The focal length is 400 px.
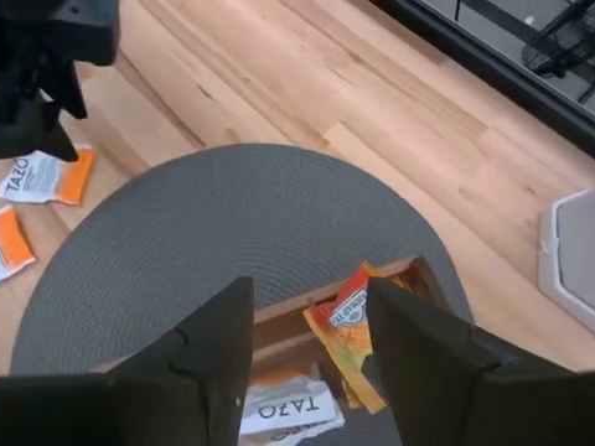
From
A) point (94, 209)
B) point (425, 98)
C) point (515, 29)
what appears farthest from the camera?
point (515, 29)

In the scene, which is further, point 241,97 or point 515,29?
point 515,29

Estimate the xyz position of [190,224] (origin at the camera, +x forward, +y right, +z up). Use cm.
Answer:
(35.3, -9.6, -0.2)

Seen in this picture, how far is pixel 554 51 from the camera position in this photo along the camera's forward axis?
122.8 cm

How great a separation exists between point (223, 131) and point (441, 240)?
0.223 metres

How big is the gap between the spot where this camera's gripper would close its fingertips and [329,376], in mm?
178

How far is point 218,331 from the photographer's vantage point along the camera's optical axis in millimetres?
71

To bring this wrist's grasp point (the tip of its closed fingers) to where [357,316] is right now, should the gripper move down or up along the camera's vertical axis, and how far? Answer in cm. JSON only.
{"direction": "down", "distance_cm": 4.2}

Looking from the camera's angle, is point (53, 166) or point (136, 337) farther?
point (53, 166)

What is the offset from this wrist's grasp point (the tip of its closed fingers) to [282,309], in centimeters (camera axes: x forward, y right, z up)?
(16.8, -1.6, -4.0)

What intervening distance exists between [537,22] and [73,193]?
171.3 cm

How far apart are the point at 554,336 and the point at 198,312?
1.081 feet

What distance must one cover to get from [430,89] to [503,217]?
142 mm

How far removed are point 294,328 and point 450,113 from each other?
0.826 ft

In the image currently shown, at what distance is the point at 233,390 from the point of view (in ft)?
0.253

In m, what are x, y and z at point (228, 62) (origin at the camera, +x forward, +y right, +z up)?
(0.416, -0.072, 0.167)

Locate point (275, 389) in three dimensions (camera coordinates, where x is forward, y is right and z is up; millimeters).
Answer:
(247, -14, -103)

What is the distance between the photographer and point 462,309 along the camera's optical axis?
0.324 meters

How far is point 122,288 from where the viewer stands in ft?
1.098

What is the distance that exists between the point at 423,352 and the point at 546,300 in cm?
30.6

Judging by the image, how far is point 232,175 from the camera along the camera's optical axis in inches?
14.53

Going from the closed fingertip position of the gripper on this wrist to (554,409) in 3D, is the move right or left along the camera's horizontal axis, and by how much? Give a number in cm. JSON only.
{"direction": "right", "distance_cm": 2.5}

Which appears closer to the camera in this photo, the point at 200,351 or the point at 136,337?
the point at 200,351

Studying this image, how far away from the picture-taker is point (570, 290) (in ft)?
1.002

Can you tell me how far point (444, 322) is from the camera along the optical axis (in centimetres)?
7.8

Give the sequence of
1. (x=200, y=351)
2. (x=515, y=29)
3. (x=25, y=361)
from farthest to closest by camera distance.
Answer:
(x=515, y=29) → (x=25, y=361) → (x=200, y=351)

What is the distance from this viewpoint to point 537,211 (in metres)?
0.353
